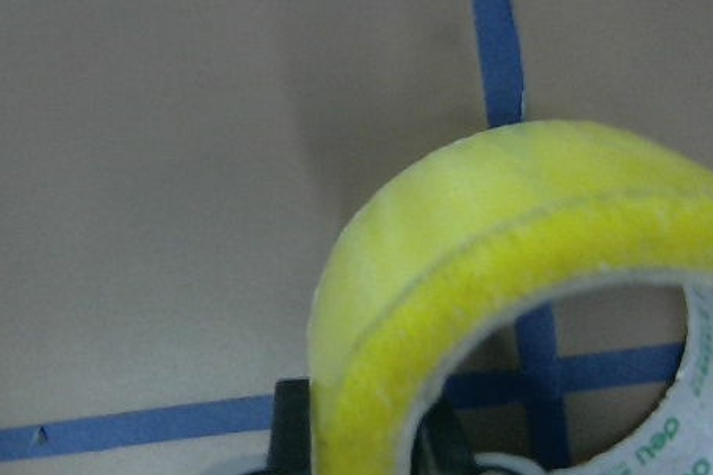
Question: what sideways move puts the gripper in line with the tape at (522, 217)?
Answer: Right: 2.7 cm.

